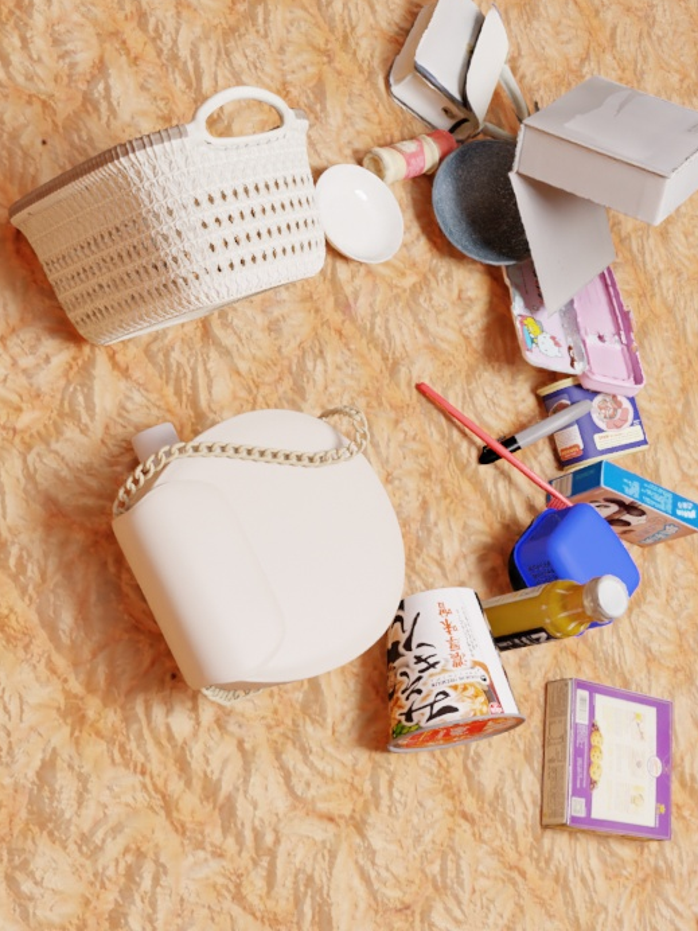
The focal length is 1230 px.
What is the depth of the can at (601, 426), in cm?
134.9
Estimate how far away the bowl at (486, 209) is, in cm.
131.4
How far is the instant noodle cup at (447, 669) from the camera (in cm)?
110.2
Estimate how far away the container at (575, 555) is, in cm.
119.7
